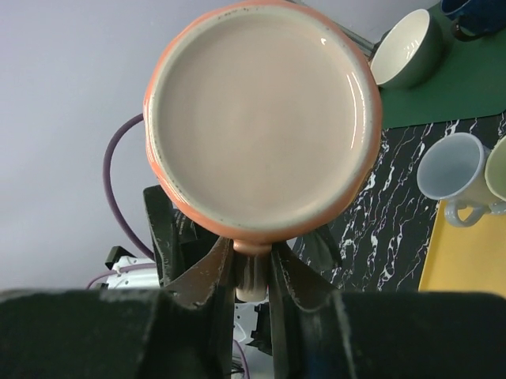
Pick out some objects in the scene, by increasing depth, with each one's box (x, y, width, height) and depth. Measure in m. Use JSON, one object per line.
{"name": "yellow tray", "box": [419, 201, 87, 96], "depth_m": 0.395}
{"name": "white mug", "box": [417, 133, 89, 94], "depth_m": 0.398}
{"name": "green mat", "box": [381, 4, 125, 125], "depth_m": 0.508}

